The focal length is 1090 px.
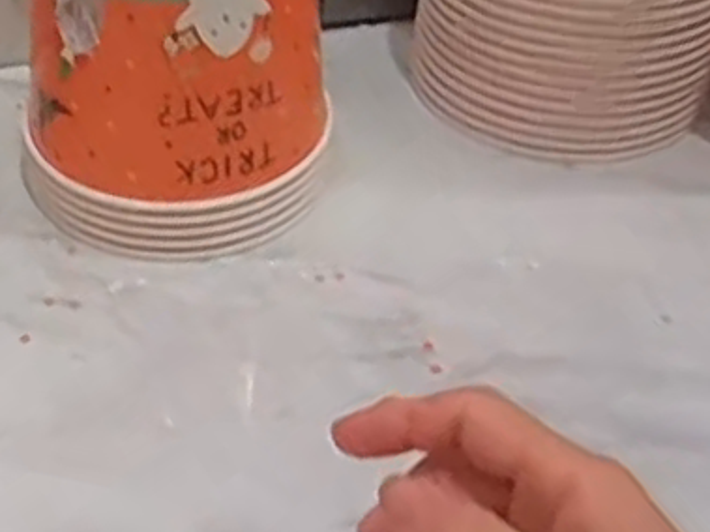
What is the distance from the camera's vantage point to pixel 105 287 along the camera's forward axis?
519 millimetres

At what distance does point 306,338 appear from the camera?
513 mm

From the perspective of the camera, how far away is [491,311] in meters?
0.531

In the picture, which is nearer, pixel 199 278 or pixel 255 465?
pixel 255 465

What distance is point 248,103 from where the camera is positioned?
1.649ft

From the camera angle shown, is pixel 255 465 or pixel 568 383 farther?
pixel 568 383

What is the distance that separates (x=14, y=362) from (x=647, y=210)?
0.328 metres

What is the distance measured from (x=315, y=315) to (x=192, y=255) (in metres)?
0.070

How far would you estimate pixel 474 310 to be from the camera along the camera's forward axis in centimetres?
53.0

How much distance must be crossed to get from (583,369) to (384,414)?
6.92 inches

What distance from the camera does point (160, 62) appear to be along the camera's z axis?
1.556 feet

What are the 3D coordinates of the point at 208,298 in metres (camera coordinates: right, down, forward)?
(-0.071, 0.016, 0.524)

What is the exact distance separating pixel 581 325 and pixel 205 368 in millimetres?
174

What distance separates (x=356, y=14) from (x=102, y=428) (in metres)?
0.357

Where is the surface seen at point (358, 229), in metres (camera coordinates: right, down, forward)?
(-0.001, -0.019, 0.563)

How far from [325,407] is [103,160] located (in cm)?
15.4

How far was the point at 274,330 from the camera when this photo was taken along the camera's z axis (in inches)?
20.23

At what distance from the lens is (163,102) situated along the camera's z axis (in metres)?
0.485

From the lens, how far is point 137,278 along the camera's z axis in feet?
1.725

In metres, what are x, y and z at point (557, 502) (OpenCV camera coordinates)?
(0.054, 0.066, 0.328)
